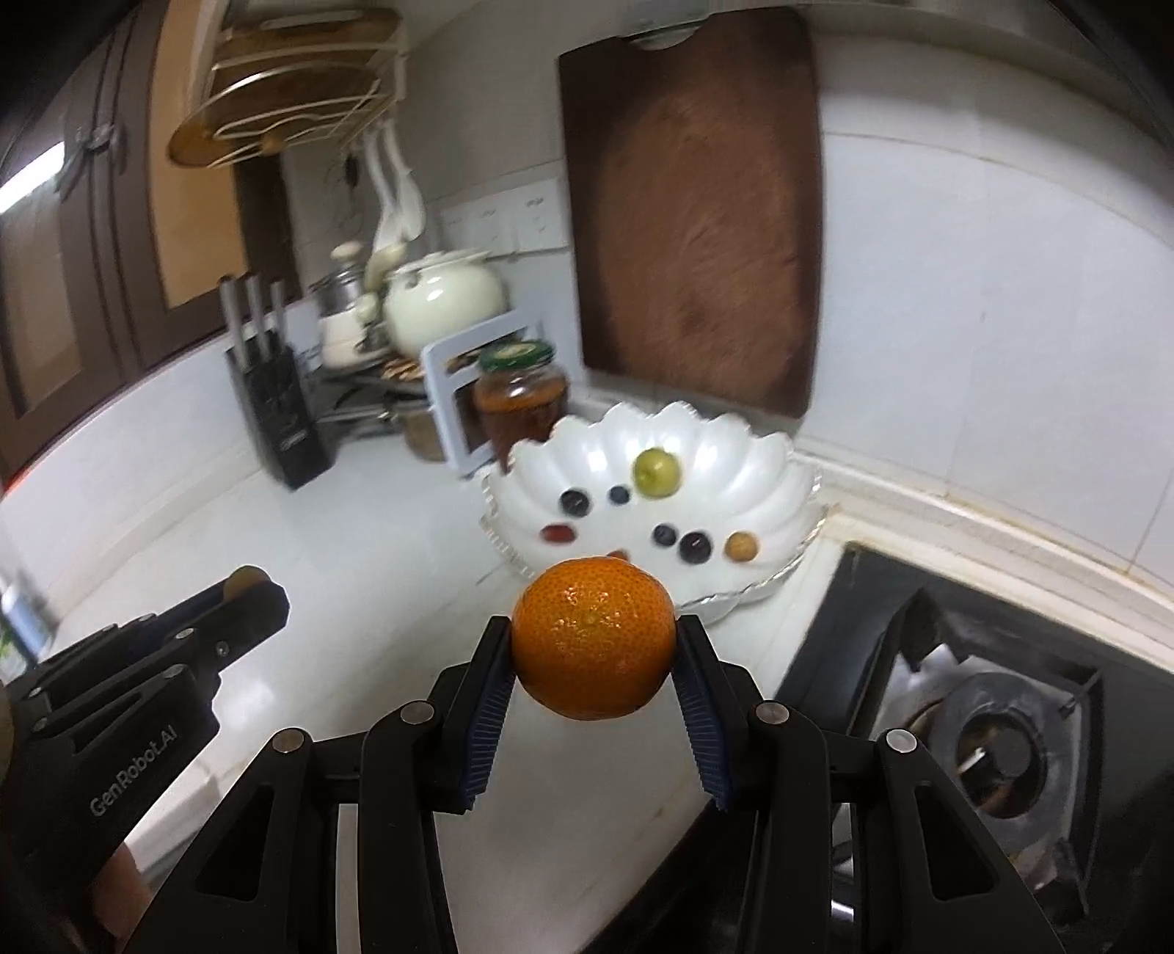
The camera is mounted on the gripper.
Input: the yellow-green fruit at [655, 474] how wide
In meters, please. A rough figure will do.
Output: 0.05 meters.
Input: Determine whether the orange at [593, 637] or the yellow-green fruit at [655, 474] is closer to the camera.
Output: The orange.
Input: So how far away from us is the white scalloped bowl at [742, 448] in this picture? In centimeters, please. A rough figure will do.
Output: 43 centimeters.
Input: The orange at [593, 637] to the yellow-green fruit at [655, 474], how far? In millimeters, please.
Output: 331 millimeters.
